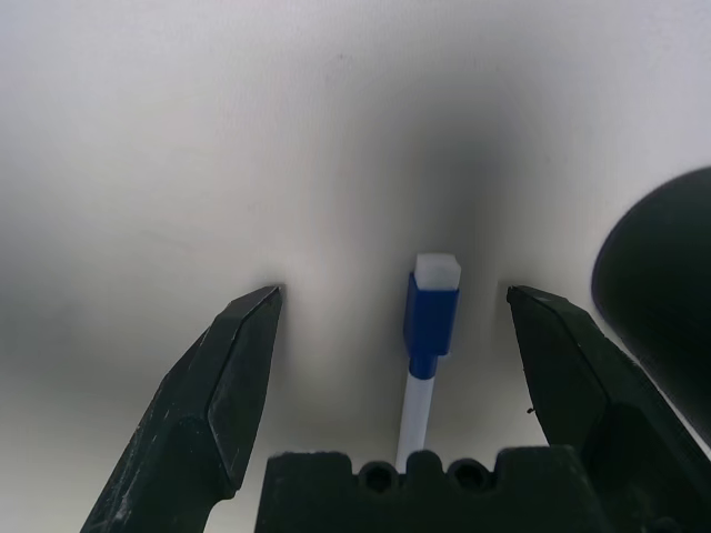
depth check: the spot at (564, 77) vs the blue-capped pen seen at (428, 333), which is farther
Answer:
the blue-capped pen seen at (428, 333)
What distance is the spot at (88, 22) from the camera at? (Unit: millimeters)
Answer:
about 95 millimeters
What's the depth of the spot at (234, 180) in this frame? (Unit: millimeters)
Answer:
about 115 millimeters
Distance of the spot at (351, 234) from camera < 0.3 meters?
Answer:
yes
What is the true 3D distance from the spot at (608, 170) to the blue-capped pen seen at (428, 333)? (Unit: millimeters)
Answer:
about 68 millimeters
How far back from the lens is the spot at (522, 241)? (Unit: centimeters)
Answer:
about 12.9 centimeters
